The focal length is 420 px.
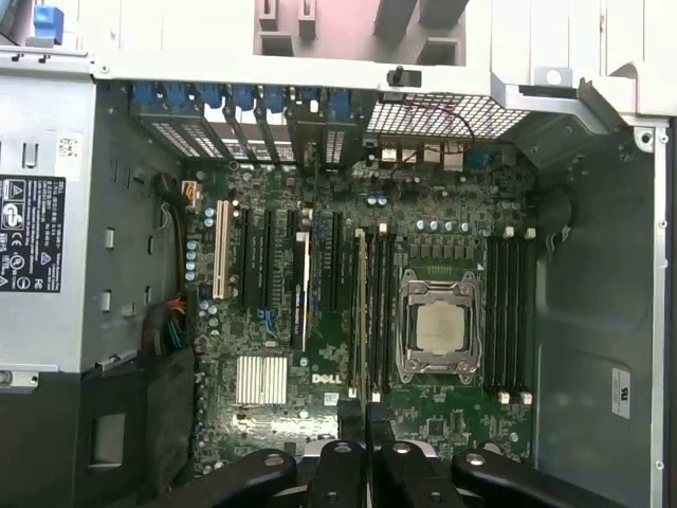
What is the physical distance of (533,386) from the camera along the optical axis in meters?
0.383

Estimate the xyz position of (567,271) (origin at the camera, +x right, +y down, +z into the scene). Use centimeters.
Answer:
(19.3, 0.9, 34.8)

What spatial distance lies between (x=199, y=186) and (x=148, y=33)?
0.166 meters

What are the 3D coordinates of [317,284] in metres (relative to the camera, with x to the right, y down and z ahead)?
(-0.017, 0.022, 0.380)

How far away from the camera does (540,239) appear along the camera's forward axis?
1.271 ft

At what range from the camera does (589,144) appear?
0.914 ft

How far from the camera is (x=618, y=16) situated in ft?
1.386

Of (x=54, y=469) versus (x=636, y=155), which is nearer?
(x=54, y=469)

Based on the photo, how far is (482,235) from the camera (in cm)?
38.6

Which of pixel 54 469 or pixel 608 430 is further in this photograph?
pixel 608 430

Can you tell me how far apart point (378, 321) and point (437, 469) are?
0.269 m

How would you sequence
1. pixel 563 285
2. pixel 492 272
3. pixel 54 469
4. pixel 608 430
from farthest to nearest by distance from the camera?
pixel 492 272 → pixel 563 285 → pixel 608 430 → pixel 54 469

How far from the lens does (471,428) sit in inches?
15.03

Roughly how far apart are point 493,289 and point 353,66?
0.243 m

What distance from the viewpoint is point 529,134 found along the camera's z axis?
1.049 ft

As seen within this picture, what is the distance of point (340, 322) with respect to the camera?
38.1 centimetres

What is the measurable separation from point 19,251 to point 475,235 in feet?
1.127

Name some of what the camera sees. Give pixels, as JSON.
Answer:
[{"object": "ram", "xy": [362, 319]}]
